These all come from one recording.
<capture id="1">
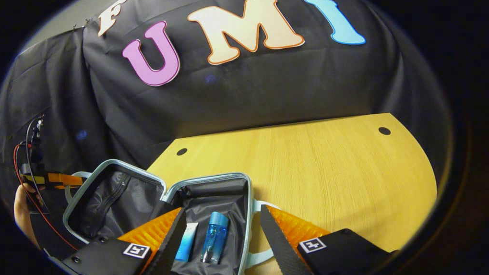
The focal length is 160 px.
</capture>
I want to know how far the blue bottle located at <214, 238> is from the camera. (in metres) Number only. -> 0.24
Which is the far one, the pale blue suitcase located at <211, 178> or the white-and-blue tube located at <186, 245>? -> pale blue suitcase
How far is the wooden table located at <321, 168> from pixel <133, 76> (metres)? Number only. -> 0.84
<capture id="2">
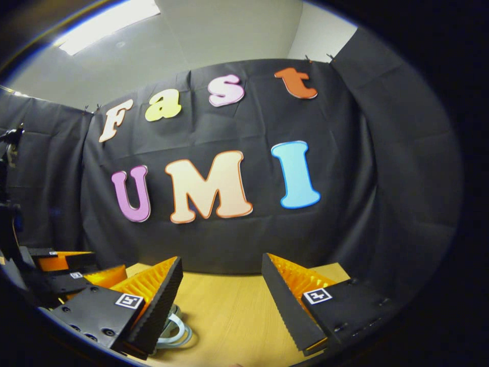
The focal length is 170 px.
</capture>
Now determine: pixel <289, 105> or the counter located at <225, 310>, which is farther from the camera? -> pixel <289, 105>
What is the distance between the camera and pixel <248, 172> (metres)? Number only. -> 0.68
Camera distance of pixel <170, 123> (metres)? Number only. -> 0.73
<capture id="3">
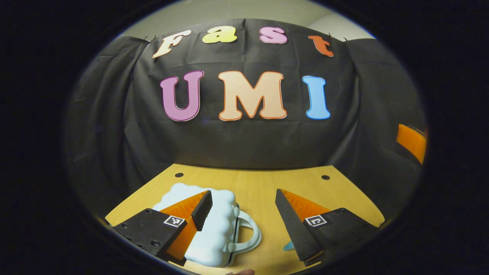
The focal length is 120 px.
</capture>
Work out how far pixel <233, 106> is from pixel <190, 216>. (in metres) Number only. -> 0.59
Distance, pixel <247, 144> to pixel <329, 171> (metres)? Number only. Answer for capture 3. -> 0.57
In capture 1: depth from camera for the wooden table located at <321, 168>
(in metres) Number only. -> 0.39
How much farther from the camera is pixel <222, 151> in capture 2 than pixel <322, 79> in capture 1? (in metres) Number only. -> 0.20
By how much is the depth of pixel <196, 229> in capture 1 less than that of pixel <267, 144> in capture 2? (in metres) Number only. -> 0.41
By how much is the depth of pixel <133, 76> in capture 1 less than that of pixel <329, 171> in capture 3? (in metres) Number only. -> 0.10
